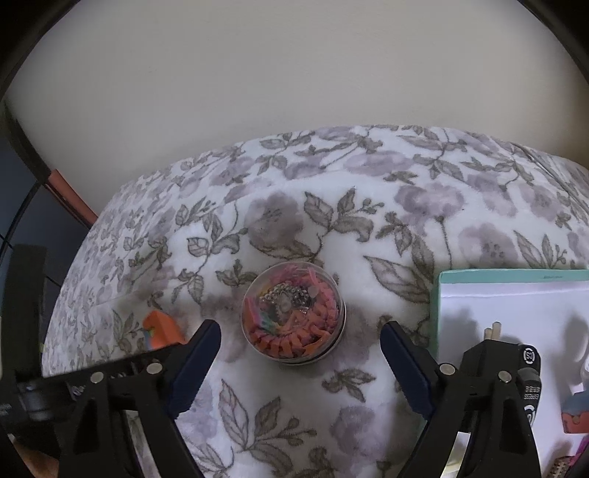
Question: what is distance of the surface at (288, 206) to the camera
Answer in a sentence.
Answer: The z-distance from the camera to the surface at (288, 206) is 0.224 m.

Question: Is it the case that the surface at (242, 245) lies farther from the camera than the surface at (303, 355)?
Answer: Yep

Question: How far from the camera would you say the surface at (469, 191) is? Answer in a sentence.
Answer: In camera coordinates, the surface at (469, 191) has a depth of 0.172 m.

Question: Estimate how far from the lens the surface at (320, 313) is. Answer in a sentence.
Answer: The z-distance from the camera to the surface at (320, 313) is 0.141 m.

